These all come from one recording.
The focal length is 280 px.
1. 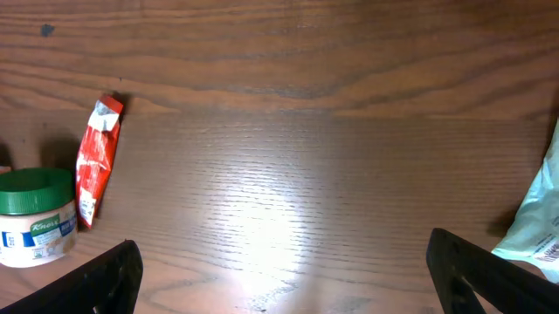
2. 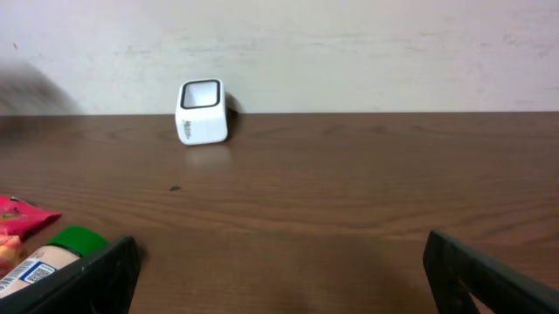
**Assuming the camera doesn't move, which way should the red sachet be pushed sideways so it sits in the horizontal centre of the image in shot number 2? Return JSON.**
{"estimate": "right"}

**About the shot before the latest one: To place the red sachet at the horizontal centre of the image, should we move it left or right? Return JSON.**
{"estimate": "right"}

